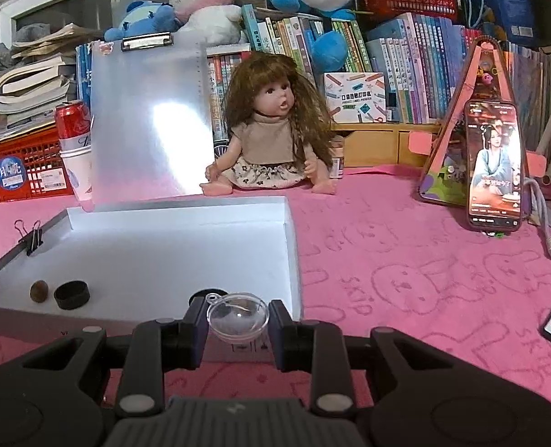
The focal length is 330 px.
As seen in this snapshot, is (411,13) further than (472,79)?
Yes

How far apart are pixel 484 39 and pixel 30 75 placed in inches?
30.91

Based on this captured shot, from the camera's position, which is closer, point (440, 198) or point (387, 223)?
point (387, 223)

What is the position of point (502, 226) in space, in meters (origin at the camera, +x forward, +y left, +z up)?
(0.354, -0.285, -0.003)

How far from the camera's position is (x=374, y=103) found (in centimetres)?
59.3

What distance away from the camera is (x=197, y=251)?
348mm

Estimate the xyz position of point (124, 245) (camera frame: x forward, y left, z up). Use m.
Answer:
(0.360, 0.172, -0.025)

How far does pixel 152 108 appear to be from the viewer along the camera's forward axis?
0.548 meters

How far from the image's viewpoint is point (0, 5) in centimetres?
58.9

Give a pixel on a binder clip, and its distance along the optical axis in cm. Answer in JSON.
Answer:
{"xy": [31, 236], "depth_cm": 31.8}

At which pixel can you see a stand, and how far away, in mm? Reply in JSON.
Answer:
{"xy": [446, 162], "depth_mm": 440}

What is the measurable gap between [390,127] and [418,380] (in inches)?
23.90

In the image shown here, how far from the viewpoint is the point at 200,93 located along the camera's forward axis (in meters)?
0.560

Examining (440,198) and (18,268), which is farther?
(440,198)

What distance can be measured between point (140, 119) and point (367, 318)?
1.634 feet

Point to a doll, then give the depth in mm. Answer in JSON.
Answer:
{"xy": [273, 136], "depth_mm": 531}

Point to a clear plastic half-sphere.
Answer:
(237,315)

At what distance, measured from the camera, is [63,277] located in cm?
29.5

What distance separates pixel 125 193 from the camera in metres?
0.537

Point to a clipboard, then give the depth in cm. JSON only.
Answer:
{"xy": [150, 118], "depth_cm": 54.8}

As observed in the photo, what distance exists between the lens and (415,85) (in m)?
0.591

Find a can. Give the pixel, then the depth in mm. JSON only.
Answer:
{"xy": [73, 122], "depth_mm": 488}

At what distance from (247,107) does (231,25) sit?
0.235 metres
